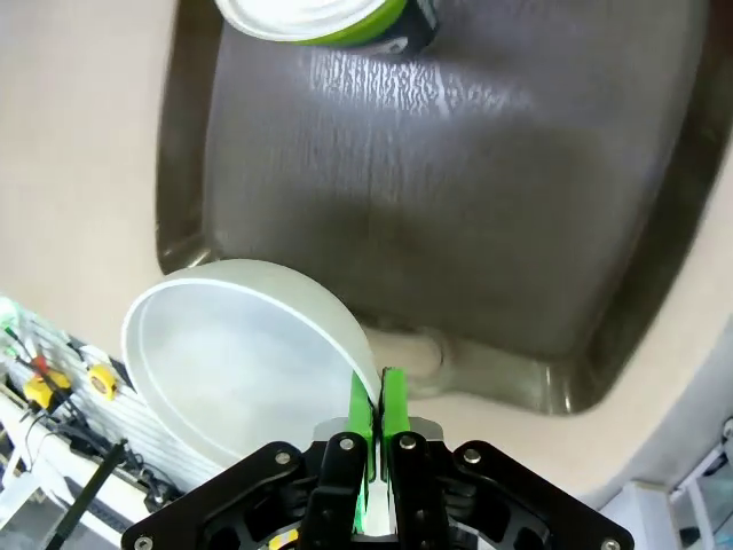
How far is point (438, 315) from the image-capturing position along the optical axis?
0.24m

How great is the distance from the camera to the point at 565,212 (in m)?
0.20

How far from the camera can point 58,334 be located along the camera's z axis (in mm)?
603

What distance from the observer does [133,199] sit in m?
0.26

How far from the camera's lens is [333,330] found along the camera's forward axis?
0.420ft

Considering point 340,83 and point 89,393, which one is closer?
point 340,83

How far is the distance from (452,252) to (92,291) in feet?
1.00

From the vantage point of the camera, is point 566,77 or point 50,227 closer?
point 566,77

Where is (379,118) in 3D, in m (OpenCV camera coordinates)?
(0.004, -0.083, 0.197)

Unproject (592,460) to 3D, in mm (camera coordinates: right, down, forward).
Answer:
(171, 136, 272)

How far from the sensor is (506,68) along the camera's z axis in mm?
172

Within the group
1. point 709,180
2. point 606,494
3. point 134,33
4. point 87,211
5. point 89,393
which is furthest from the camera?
point 606,494

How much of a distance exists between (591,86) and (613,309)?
123 millimetres

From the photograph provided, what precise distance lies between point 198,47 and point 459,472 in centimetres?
23.0

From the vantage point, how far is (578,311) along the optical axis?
0.718ft

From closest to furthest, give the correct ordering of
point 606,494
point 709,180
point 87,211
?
point 709,180 → point 87,211 → point 606,494

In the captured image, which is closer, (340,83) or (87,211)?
(340,83)

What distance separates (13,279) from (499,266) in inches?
19.37

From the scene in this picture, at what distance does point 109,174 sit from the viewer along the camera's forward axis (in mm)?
252

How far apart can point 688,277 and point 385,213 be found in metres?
0.18

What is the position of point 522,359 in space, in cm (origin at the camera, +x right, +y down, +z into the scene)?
(9.2, 4.6, 24.1)

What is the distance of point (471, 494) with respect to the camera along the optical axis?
94 mm

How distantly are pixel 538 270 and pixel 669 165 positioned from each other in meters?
0.09
